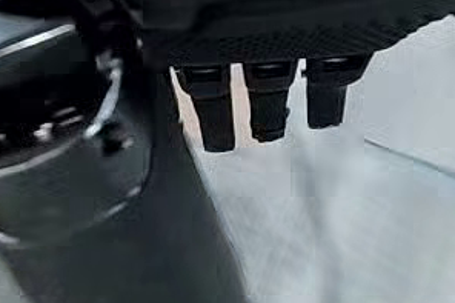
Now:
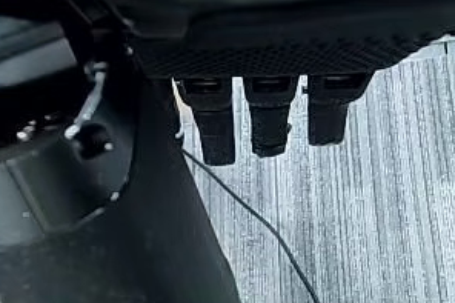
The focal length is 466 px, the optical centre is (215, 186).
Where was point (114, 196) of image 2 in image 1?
on the gripper
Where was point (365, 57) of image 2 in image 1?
on the gripper
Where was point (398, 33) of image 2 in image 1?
on the gripper
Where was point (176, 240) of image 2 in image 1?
on the gripper
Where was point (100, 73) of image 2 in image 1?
on the gripper
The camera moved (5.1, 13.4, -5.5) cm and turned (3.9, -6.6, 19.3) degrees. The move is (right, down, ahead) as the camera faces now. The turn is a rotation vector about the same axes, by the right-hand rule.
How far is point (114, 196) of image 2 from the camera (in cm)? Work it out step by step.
Same point in image 1: it moves with the camera, so can't triangulate
Depth by eye ≈ 5.8 cm
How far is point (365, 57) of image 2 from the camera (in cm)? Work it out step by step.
Same point in image 1: it moves with the camera, so can't triangulate
Depth by eye ≈ 7.2 cm
